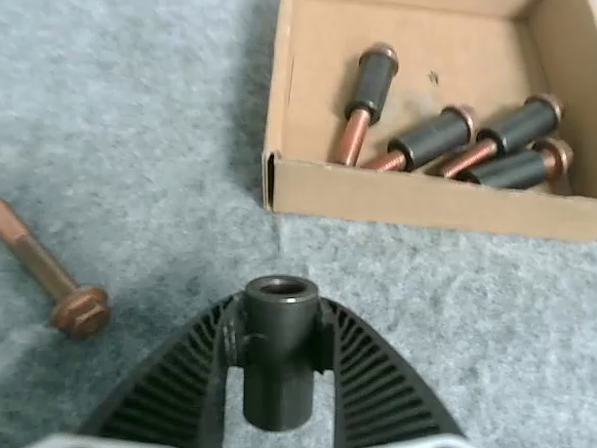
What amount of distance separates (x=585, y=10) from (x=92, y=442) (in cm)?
27.5

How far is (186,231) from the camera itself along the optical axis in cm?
19.3

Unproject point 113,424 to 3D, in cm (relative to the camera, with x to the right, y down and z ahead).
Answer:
(-3.1, 3.4, 7.9)

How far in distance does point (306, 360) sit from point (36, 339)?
0.352ft

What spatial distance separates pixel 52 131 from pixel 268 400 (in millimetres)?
164

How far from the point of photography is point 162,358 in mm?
97

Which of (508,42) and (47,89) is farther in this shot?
(508,42)

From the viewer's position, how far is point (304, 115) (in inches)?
8.95

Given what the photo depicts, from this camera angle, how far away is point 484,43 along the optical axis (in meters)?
0.267

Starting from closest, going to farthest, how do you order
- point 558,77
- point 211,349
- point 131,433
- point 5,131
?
point 131,433 < point 211,349 < point 5,131 < point 558,77

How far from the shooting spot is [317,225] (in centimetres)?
20.0

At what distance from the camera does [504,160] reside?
0.205 metres

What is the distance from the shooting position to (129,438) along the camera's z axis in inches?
3.04

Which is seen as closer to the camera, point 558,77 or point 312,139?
point 312,139

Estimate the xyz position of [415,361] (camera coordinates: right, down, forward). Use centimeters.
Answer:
(4.4, 5.2, 17.4)

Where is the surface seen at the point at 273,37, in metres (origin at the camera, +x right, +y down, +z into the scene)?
(-0.014, -0.104, 0.257)

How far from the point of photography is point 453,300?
7.37 inches

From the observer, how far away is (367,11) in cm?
27.1

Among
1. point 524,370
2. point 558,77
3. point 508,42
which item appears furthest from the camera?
point 508,42

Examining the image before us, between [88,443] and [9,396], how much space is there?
0.364 feet

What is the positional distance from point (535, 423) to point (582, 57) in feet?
0.578

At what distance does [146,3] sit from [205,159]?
114mm

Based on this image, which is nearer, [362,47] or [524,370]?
[524,370]
